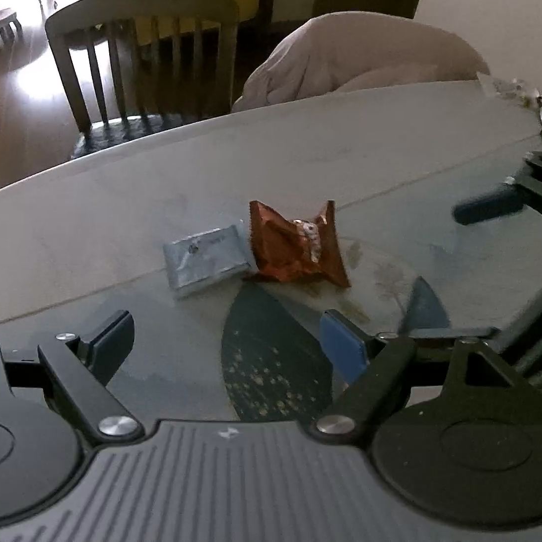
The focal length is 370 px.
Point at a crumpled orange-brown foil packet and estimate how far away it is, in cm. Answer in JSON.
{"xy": [296, 247], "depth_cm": 33.9}
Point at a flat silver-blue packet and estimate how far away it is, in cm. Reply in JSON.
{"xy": [206, 257], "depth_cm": 35.6}
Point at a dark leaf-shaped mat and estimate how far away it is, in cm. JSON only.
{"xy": [272, 364], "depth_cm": 31.9}
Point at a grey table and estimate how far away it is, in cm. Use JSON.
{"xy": [83, 214], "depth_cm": 39.8}
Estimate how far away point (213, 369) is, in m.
0.32
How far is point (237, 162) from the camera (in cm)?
44.5
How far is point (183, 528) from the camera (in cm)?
3.7
